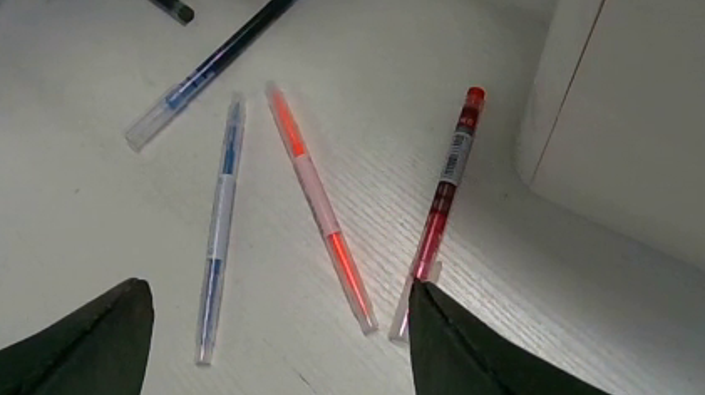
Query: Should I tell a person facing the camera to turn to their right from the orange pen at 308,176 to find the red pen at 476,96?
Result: no
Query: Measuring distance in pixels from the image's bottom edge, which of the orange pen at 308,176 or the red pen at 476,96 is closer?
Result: the orange pen
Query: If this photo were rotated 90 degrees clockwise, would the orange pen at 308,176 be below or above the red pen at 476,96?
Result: above
